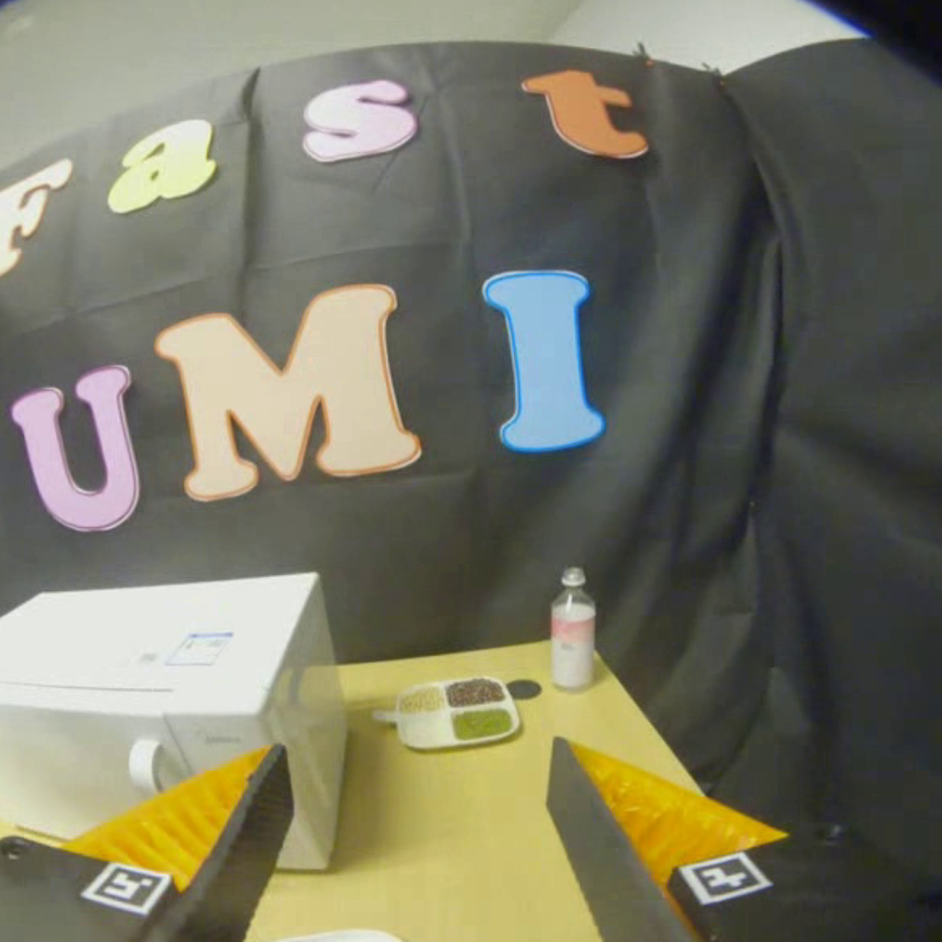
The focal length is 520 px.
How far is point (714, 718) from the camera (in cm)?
84.6
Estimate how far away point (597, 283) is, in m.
0.669
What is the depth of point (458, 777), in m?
0.541
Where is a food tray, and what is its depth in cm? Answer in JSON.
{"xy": [459, 713], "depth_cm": 65.6}
